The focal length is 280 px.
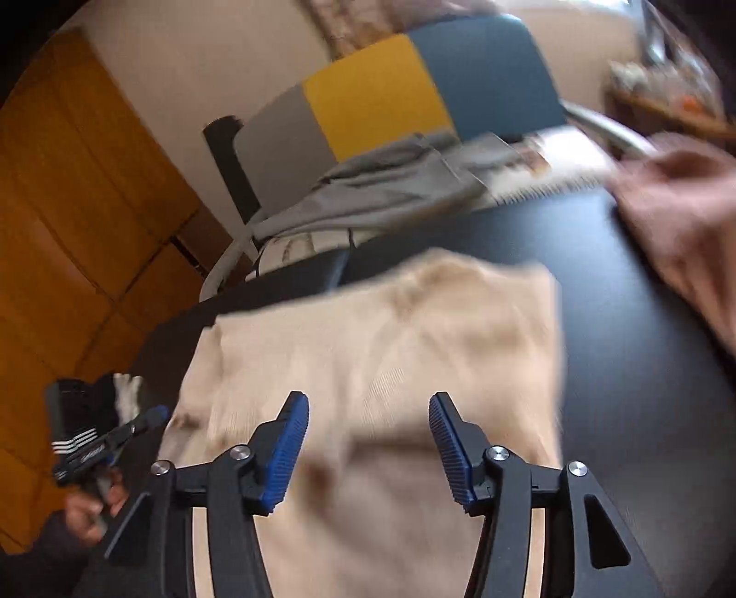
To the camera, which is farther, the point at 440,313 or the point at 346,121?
the point at 346,121

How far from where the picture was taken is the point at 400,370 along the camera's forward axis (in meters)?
0.210

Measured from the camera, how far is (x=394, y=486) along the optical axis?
0.156 meters

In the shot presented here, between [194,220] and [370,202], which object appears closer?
[370,202]

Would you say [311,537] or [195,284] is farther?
[195,284]

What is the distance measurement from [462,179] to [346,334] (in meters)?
0.468

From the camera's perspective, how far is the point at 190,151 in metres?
1.038

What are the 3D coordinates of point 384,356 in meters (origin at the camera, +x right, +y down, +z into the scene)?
(0.014, 0.027, 0.226)

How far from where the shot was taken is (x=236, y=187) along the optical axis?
1019 millimetres

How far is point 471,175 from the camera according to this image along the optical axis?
1.690ft

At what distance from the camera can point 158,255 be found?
39.58 inches

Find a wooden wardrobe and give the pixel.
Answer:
(69, 207)

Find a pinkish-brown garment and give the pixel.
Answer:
[681,221]

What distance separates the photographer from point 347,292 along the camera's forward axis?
12.45 inches

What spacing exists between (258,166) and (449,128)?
26.75 inches

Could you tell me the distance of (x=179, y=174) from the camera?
1.131 meters

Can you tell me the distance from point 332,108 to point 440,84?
1.102 ft

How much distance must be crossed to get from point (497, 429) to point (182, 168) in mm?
1699

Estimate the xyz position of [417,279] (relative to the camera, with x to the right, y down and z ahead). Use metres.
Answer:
(0.047, -0.040, 0.259)
